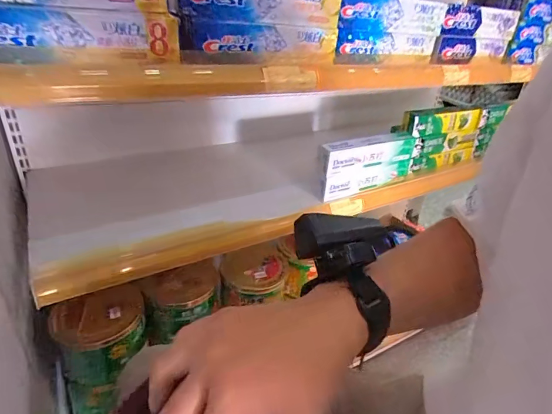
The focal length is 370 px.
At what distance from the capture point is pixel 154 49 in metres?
0.467

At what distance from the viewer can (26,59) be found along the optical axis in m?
0.409

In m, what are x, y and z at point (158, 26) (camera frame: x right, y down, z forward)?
(-0.139, -0.217, 0.456)

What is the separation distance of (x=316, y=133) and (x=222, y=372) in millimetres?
932

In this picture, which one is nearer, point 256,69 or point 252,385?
point 252,385

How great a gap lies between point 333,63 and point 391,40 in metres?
0.138

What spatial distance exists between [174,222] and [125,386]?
26.6cm

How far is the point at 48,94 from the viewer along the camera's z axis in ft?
1.390

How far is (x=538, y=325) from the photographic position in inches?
9.19

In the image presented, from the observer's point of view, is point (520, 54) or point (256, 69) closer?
point (256, 69)

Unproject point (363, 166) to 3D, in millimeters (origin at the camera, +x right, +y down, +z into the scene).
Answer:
(182, -85, 753)

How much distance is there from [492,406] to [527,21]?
0.872 meters

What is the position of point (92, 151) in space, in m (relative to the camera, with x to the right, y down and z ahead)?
(-0.386, -0.120, 0.833)

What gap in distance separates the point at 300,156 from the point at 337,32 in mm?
508

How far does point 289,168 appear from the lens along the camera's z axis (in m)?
1.067

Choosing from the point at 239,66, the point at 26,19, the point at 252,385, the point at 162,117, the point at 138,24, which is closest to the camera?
the point at 252,385

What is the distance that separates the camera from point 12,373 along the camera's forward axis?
56.0cm

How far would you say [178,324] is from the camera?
0.708 m

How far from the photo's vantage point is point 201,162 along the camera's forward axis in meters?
0.962

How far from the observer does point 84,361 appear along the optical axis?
2.066 feet

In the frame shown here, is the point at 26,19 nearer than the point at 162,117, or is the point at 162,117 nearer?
the point at 26,19

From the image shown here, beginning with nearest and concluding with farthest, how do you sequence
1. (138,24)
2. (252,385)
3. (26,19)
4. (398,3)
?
1. (252,385)
2. (26,19)
3. (138,24)
4. (398,3)

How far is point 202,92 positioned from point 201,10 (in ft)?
0.344
